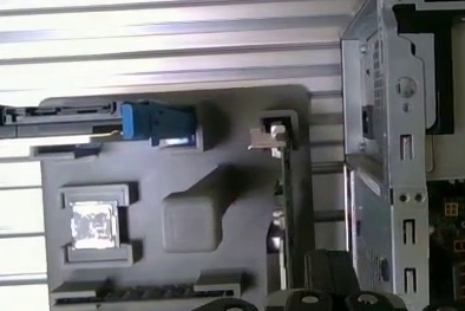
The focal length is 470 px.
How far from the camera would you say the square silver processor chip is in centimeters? 36.0 centimetres.
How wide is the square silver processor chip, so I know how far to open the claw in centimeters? 3.7 centimetres.
